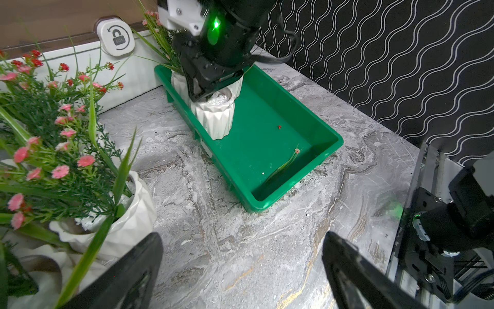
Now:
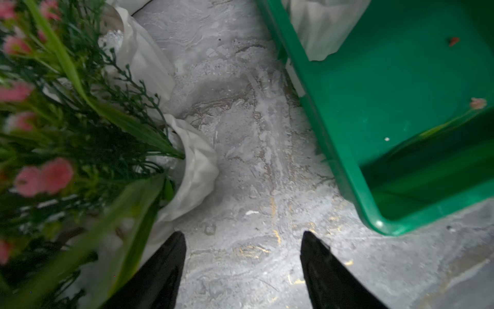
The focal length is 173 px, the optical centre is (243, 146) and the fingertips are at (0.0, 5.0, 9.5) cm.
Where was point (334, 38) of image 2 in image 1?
[222, 128]
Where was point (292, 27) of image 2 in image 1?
[199, 122]
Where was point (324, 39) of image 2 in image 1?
[217, 127]
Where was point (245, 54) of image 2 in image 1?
[174, 139]
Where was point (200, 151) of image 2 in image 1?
[145, 193]
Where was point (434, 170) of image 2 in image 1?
[287, 183]
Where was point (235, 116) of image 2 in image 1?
[169, 175]
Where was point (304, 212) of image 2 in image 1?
[225, 230]
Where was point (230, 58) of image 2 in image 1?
[164, 142]
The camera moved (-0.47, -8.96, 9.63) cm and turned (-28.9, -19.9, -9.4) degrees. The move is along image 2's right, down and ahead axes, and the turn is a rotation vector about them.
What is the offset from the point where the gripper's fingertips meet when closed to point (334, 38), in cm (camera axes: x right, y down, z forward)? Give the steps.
In image 1: (222, 128)
Lens distortion: small
With the camera's turn undone = (222, 128) rotated by (28.9, 19.9, 9.4) degrees = (299, 25)
Shift in x = 299 - 334 = -35 px
Pixels from centre = 299 - 243 = 56 px
Depth = (focal length × move right - pixels from centre × move ahead) / shift = (173 × (-0.47) - 56 × 9.63) / (-35) = (-81.31 - 539.28) / (-35) = -620.59 / (-35) = 17.7 cm
Right of the camera ≈ 9.3 cm
Down from the camera ≈ -10.3 cm
Offset = (right, down, depth) - fingertips = (9.3, -10.3, 17.7) - (0.0, 5.0, 9.5) = (9.3, -15.3, 8.2) cm
Between the fingers? no
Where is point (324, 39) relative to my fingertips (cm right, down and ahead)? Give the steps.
In image 1: (217, 127)
Lens distortion: small
With the camera's turn undone = (217, 127) rotated by (28.9, 19.9, 9.4) degrees = (293, 23)
Shift in x = 293 - 324 = -31 px
Pixels from centre = 293 - 243 = 50 px
Depth = (focal length × move right - pixels from centre × move ahead) / shift = (173 × (-0.47) - 50 × 9.63) / (-31) = (-81.31 - 481.5) / (-31) = -562.81 / (-31) = 18.2 cm
Right of the camera ≈ 8.5 cm
Down from the camera ≈ -10.6 cm
Offset = (right, down, depth) - fingertips = (8.5, -10.6, 18.2) - (0.0, 5.0, 9.5) = (8.5, -15.6, 8.7) cm
Between the fingers? no
